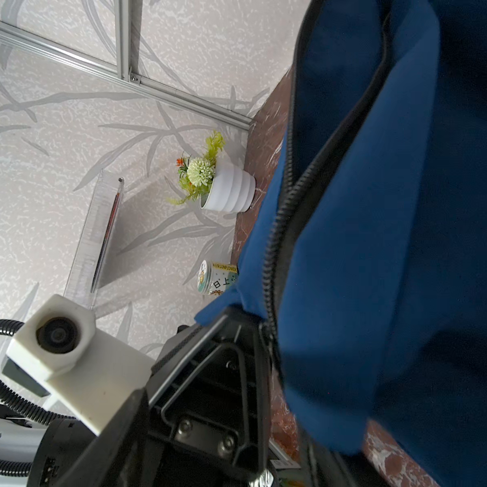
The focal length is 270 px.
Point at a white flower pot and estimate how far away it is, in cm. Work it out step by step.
Position in the image: (233, 190)
Edges: (222, 211), (240, 169)
Span in pixels = sqrt((240 - 222)**2 + (211 - 169)**2) = 46 px
Actual span ~ 10.7 cm
Depth = focal length * actual span / span in pixels = 270 * 10.7 / 46 = 62.8 cm
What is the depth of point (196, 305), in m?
0.793
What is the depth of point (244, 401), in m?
0.113
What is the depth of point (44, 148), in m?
0.723
